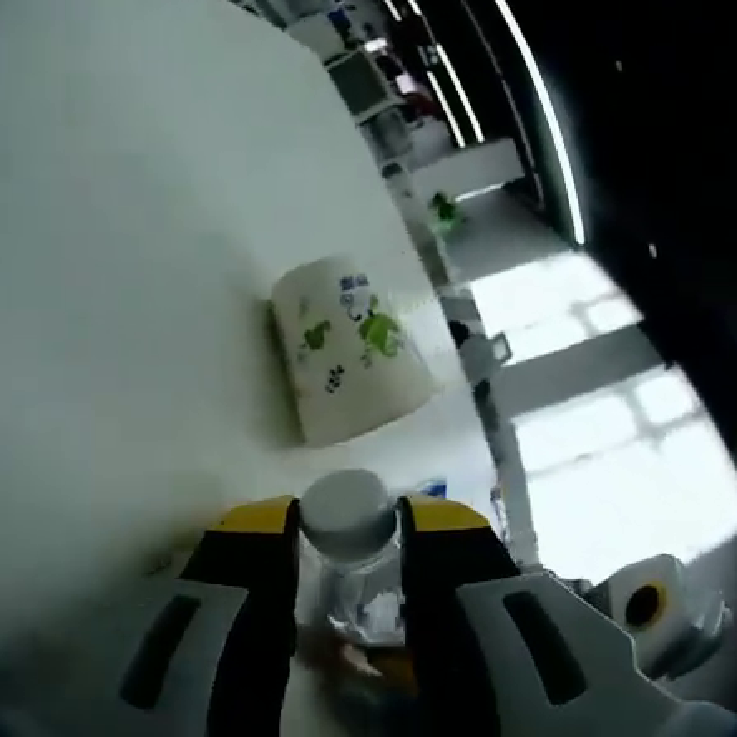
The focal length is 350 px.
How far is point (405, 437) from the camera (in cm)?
34.0
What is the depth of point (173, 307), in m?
0.124
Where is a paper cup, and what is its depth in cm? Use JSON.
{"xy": [361, 375], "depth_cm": 15.0}
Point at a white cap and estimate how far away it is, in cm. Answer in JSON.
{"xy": [346, 508], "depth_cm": 10.9}
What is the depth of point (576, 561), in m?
1.655
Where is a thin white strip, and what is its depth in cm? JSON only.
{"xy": [578, 234], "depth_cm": 354.2}
